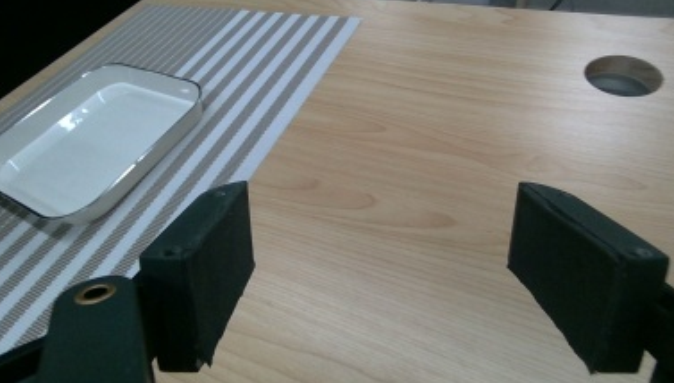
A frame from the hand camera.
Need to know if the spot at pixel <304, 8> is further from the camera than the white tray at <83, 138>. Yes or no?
Yes.
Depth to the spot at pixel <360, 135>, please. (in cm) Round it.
28 cm.
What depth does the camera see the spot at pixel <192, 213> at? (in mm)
82 mm.
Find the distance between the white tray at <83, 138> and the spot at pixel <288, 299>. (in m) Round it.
0.26 m.
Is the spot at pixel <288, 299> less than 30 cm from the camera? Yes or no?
Yes.
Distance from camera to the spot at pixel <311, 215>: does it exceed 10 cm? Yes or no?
Yes.
